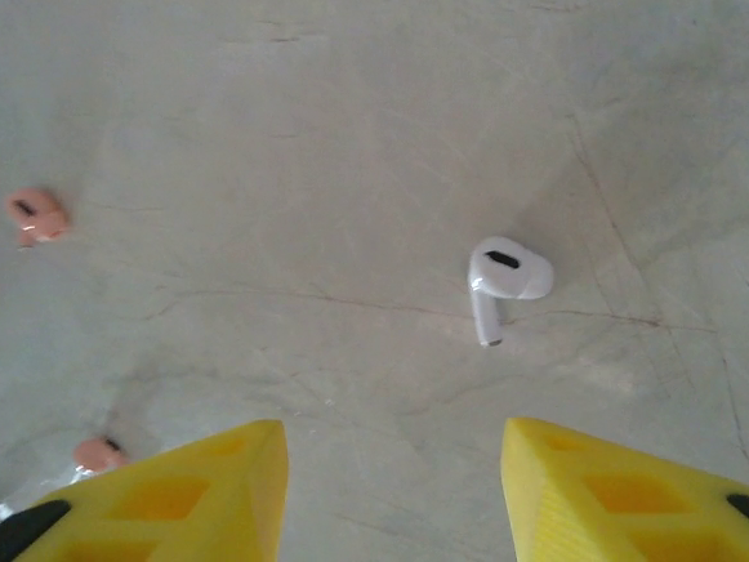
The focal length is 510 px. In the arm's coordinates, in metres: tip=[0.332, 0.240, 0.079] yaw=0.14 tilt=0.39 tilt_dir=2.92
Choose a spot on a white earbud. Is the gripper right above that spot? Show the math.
White earbud: pixel (504, 276)
Going straight down, the gripper lands at: (468, 309)
Gap right in the image ≈ 0.011 m
Gap up in the image ≈ 0.016 m
Image right, in the arm's axes = (cos(yaw), sin(yaw)) = (cos(0.14), sin(0.14)) = (0.990, 0.140)
Image up, in the arm's axes = (-sin(yaw), cos(yaw)) = (-0.140, 0.990)
Move = gap right · image right + gap up · image up = 0.011 · (0.990, 0.140) + 0.016 · (-0.140, 0.990) = (0.009, 0.017) m
Target = tip + move = (0.332, 0.240) + (0.009, 0.017) = (0.341, 0.257) m
Length of the move = √(0.009² + 0.017²) = 0.019 m
Lined up (within 0.02 m)? 0.019 < 0.02, so yes
